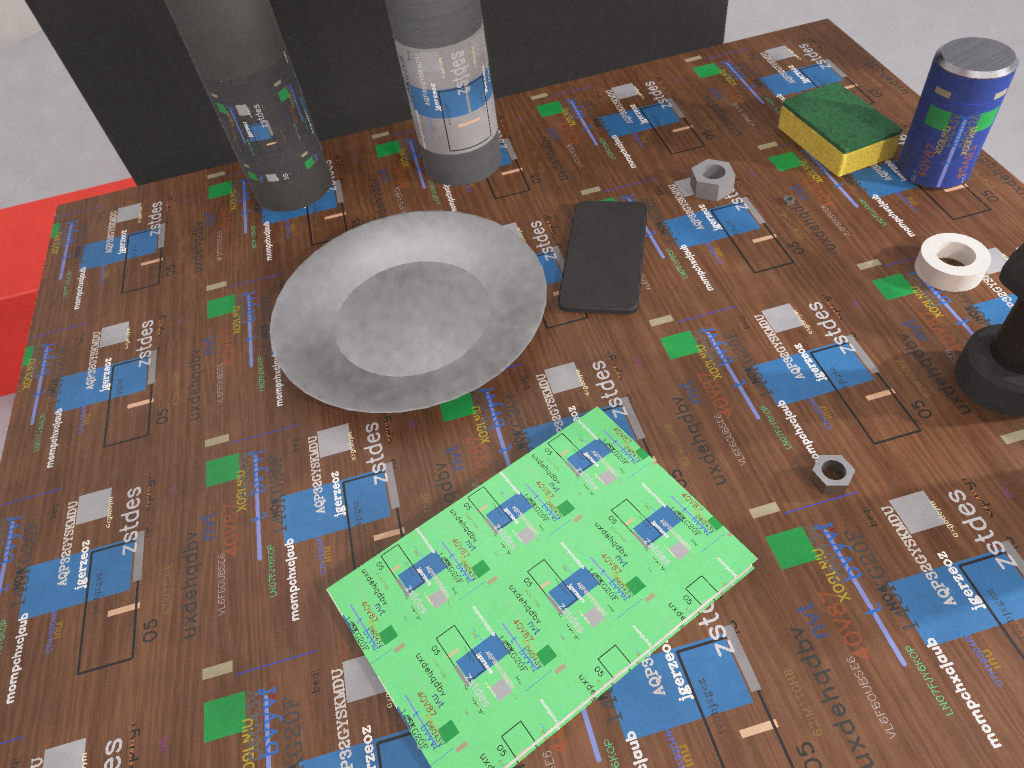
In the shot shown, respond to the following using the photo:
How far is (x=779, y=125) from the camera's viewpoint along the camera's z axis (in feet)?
2.662

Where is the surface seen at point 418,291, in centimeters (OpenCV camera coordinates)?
(-8.9, -8.8, 71.3)

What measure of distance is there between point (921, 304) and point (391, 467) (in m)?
0.470

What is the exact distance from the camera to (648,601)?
48.9 cm

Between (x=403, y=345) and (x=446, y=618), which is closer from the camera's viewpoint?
(x=446, y=618)

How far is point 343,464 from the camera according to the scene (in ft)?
1.977

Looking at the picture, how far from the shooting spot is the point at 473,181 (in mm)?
814

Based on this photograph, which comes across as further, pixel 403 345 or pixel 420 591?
pixel 403 345

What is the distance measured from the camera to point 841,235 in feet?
2.306

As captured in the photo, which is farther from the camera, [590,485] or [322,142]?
[322,142]

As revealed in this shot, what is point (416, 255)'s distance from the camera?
0.742m

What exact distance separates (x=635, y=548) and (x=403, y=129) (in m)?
0.608

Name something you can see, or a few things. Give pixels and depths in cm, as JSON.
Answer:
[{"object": "plate", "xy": [408, 311], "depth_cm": 69.8}, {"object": "phone", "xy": [604, 258], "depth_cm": 70.7}]

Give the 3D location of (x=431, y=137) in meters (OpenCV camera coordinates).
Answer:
(-0.084, -0.256, 0.775)

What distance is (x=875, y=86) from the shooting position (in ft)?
2.774

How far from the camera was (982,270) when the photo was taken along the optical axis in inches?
24.85

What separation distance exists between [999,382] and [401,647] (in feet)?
1.526

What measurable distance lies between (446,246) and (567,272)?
0.128 m
